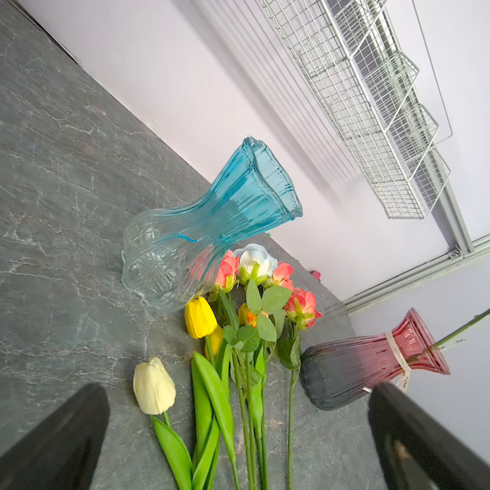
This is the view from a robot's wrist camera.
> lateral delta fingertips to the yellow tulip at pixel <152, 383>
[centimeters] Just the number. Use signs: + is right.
-7.2
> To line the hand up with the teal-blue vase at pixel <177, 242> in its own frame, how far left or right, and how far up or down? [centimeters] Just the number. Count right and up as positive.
(-5.5, -3.5)
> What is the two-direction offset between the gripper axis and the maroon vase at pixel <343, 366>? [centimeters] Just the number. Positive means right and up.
(18.8, -30.4)
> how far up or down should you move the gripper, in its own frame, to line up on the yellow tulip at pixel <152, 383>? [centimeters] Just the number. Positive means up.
-12.9
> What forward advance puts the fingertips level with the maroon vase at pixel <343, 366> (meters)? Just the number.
0.268
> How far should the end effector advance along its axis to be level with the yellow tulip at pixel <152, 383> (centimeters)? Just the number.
10.3
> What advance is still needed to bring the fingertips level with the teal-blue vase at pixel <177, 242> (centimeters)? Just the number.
17.9
